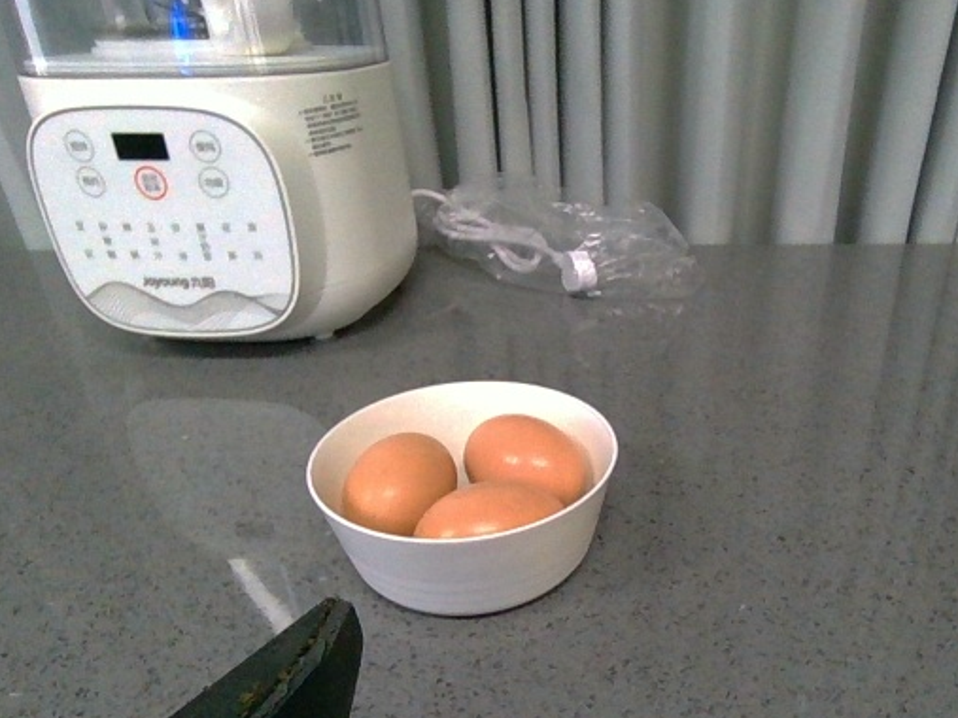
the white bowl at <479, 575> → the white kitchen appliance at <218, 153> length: 30 cm.
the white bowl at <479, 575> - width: 10 cm.
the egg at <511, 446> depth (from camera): 31 cm.
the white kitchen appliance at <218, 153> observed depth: 41 cm.
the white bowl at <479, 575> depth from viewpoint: 25 cm.
